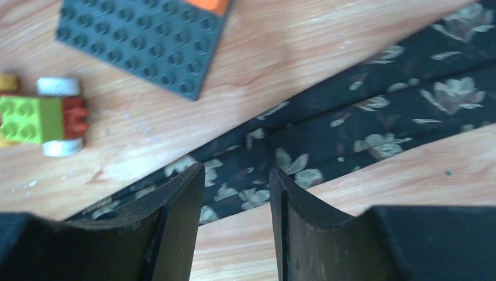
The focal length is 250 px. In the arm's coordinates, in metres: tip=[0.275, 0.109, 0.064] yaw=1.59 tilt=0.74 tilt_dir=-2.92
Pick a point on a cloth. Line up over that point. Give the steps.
Cloth: pixel (414, 96)
Where the gripper would land: (248, 153)
Offset right in the picture ~ 0.111 m
Offset up in the picture ~ 0.042 m
Picture right, in the arm's axes = (cos(yaw), sin(yaw)) = (cos(1.59), sin(1.59)) = (-0.019, 1.000)
Picture up, in the arm's axes = (-sin(yaw), cos(yaw)) = (-1.000, -0.019)
Move = offset right * picture right + offset up * picture up = 0.111 * (-0.019, 1.000) + 0.042 * (-1.000, -0.019) = (-0.044, 0.110) m
Target = tip + move = (0.275, 0.109) + (-0.044, 0.110) = (0.231, 0.219) m
Distance to move = sqrt((-0.044)**2 + 0.110**2) = 0.118 m
Already lined up (within 0.02 m)? 0.118 >= 0.02, so no
